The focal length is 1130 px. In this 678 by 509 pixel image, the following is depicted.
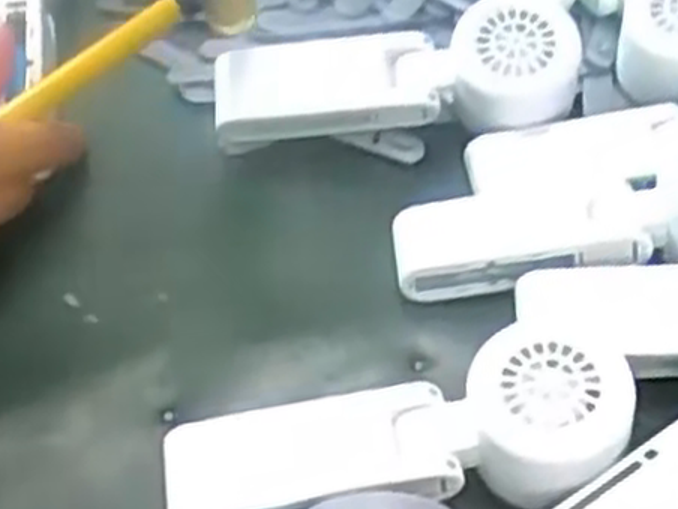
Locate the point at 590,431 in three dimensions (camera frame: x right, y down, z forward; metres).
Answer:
(0.085, 0.060, 0.382)

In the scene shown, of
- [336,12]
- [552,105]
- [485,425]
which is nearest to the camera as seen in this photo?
[485,425]

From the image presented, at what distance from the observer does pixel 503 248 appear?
469 millimetres

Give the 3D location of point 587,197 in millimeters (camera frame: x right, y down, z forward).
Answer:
(106, -24, 479)

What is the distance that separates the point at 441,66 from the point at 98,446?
23.0 cm

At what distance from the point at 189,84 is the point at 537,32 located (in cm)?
17.5

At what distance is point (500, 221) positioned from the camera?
476 millimetres

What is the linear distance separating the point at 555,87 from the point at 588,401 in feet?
0.573

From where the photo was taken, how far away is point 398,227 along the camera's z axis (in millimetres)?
479

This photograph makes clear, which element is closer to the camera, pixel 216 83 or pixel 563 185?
pixel 563 185

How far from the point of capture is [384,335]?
1.542 feet

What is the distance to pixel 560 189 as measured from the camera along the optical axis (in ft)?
1.579

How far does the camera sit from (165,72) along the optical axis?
56.6cm

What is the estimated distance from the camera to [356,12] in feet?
1.945

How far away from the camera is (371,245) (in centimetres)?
49.6

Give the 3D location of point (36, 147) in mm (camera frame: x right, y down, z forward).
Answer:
(-128, -45, 480)

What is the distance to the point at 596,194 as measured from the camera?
480 millimetres

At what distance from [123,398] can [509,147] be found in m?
0.204

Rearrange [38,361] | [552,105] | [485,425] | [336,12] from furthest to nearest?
[336,12] > [552,105] > [38,361] > [485,425]

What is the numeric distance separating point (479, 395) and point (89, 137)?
22.2 cm

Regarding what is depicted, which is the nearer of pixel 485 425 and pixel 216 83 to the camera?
pixel 485 425

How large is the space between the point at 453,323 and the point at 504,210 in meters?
0.054

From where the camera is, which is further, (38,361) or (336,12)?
(336,12)
